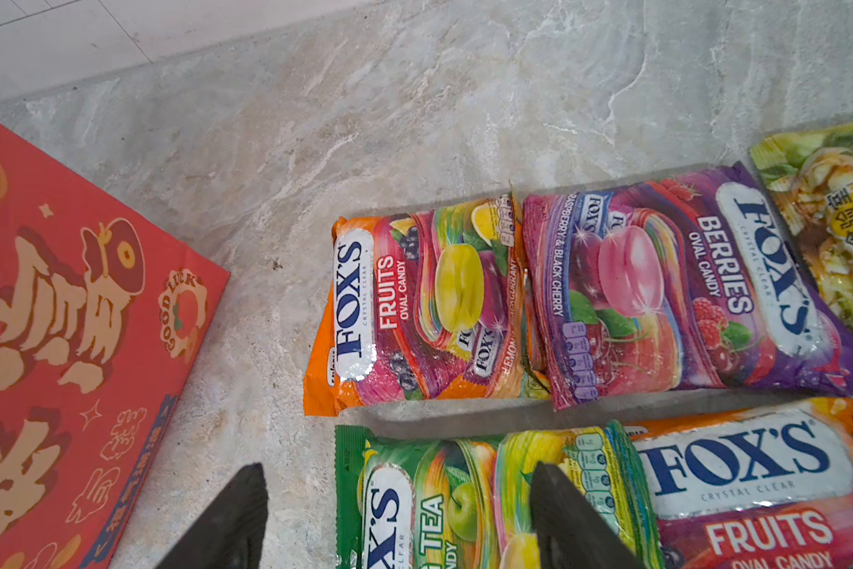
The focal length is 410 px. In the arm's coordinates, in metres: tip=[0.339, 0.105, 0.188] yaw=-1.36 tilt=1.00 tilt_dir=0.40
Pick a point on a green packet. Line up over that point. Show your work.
Green packet: at (431, 512)
Where the gripper would land: (460, 492)
Error right in the picture ≈ -0.014 m
Error up in the picture ≈ -0.007 m
Picture right, in the arm's axes = (cos(yaw), sin(yaw)) = (cos(-1.36), sin(-1.36)) = (0.209, -0.978)
Picture up, in the arm's axes = (-sin(yaw), cos(yaw)) = (0.978, 0.209)
Move = error right · picture right + error up · picture up = -0.014 · (0.209, -0.978) + (-0.007) · (0.978, 0.209) = (-0.010, 0.012) m
Goal = tip + move = (0.339, 0.105) + (-0.010, 0.012) = (0.329, 0.117) m
Length of the move = √((-0.010)² + 0.012²) = 0.016 m
Lined up before the move (within 0.02 m)? 0.016 < 0.02, so yes
